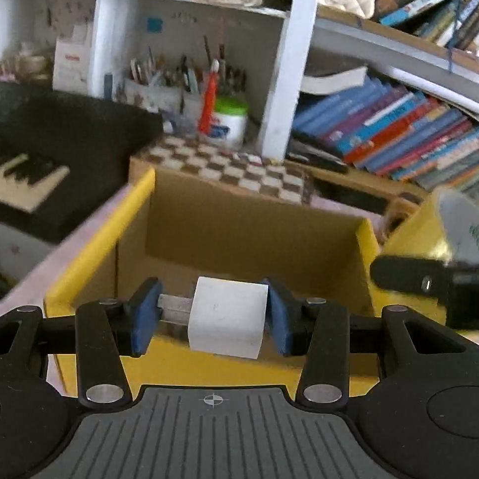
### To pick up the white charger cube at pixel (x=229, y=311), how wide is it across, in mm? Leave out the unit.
25

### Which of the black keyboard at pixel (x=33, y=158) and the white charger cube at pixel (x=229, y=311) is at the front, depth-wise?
white charger cube

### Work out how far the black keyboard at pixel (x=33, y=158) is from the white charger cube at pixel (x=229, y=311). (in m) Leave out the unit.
0.537

